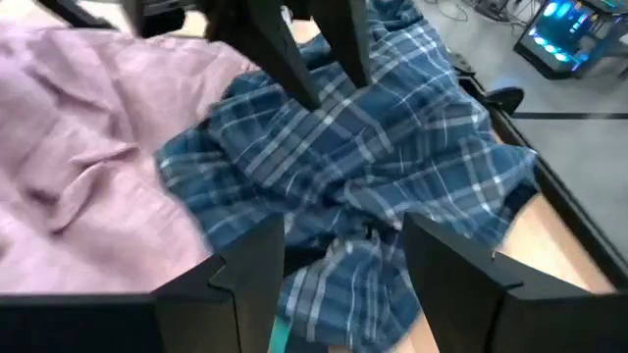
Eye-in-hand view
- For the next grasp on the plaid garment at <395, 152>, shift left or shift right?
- right
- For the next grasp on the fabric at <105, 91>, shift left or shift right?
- left
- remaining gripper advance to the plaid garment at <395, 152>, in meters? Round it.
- 0.14m
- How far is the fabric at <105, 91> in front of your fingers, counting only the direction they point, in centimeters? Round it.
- 22cm
